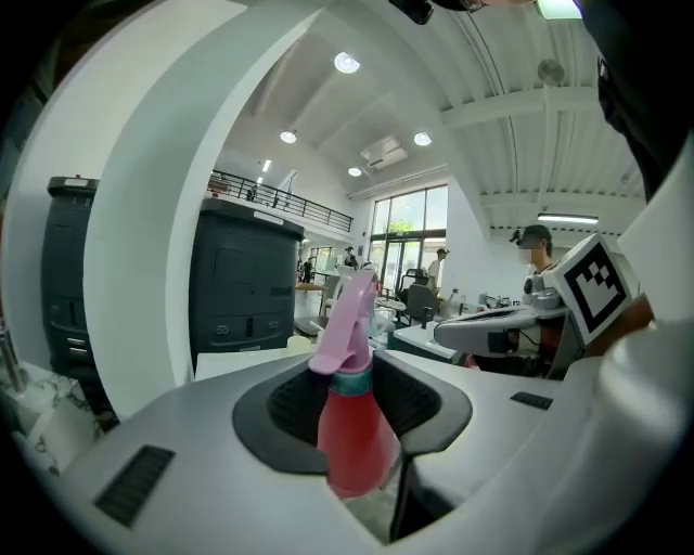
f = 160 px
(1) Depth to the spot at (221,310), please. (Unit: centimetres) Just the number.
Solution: 52.6
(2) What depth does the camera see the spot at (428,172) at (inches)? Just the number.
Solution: 187.4
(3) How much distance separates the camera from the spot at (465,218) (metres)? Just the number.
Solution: 4.112
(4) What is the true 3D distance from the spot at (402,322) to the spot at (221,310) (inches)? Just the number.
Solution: 103.4
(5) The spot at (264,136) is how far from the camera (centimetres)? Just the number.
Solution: 410.0
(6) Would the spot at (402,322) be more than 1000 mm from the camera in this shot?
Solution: Yep
